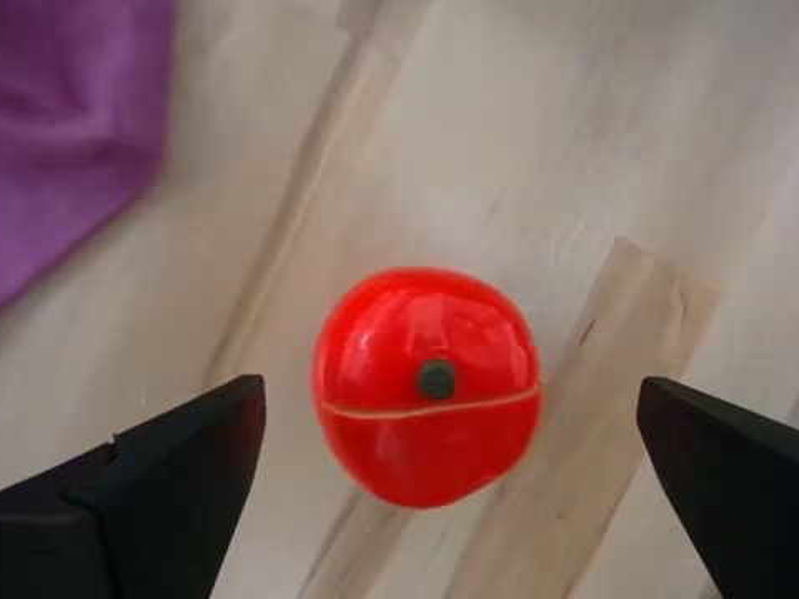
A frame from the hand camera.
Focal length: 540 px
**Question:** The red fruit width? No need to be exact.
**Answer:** ~5 centimetres

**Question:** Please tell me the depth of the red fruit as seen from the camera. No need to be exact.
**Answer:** ~12 centimetres

